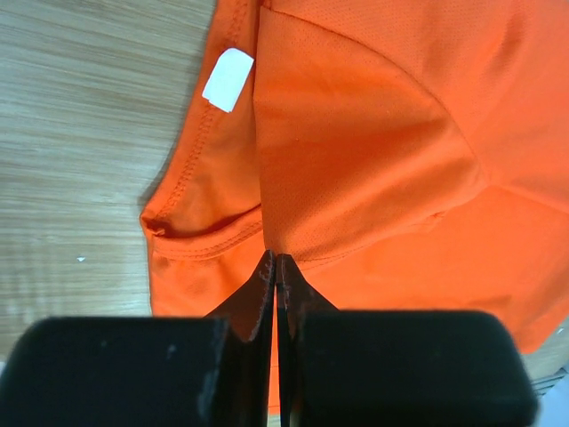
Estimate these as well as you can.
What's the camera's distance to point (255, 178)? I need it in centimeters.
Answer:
The camera is 20.0 centimeters from point (255, 178).
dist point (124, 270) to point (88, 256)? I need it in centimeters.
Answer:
Straight line: 2.2 centimeters.
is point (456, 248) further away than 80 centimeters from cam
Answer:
No.
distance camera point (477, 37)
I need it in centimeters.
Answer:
Point (477, 37) sits about 19.9 centimeters away.
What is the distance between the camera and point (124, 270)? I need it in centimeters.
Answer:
The camera is 20.4 centimeters from point (124, 270).
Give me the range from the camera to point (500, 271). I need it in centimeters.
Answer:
It's about 36.4 centimeters away.
